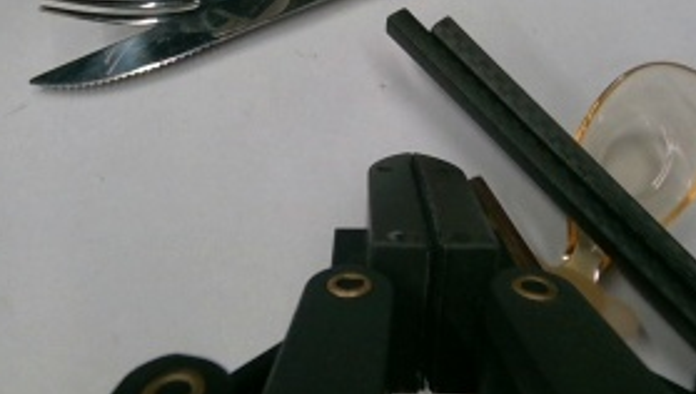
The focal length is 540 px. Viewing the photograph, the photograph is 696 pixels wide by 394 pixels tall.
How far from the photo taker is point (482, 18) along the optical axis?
14.5cm

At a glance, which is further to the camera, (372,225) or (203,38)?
(203,38)

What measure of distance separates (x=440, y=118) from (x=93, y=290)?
94mm

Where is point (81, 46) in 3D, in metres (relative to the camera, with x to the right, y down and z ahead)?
(-0.082, -0.046, 0.164)

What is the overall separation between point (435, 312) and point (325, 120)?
7.7 cm

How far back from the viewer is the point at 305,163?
5.37 inches

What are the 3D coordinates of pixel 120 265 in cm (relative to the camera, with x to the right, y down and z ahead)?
(-5.5, 1.6, 13.4)

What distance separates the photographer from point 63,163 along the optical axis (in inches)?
5.85

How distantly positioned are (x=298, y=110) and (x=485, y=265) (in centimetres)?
8.4

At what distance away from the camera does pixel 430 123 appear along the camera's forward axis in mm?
135

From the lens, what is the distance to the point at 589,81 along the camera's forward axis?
0.132 m

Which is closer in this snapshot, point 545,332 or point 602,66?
point 545,332

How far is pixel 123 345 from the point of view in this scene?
0.414ft

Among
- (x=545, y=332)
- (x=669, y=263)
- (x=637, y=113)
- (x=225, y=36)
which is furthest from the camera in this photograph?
(x=225, y=36)

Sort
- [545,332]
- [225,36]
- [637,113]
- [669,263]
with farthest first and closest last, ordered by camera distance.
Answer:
[225,36], [637,113], [669,263], [545,332]

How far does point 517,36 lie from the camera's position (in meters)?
0.141

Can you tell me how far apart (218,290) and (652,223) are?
94 millimetres

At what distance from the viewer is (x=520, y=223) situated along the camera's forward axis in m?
0.122

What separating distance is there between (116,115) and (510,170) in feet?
0.353

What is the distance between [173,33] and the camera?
0.504 feet

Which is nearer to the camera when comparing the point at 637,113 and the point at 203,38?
the point at 637,113

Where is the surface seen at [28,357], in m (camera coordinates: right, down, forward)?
(-0.074, 0.037, 0.129)

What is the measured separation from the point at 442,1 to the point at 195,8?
0.072 meters
